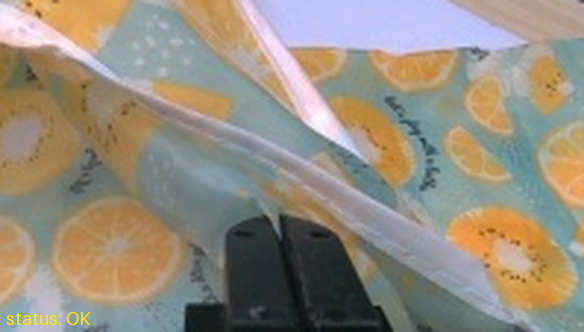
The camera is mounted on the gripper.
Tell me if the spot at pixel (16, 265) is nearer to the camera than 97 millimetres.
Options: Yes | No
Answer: No
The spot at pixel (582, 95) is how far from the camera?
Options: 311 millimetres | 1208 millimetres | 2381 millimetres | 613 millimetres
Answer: 311 millimetres
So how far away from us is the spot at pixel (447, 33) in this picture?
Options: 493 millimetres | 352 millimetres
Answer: 352 millimetres
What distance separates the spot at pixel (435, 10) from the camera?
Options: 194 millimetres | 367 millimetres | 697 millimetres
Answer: 367 millimetres
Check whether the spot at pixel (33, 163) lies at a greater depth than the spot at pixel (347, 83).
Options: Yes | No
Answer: No
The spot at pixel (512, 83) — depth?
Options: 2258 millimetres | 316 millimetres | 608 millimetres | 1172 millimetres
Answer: 316 millimetres
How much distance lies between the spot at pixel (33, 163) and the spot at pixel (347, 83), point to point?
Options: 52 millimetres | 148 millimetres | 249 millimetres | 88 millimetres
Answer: 148 millimetres
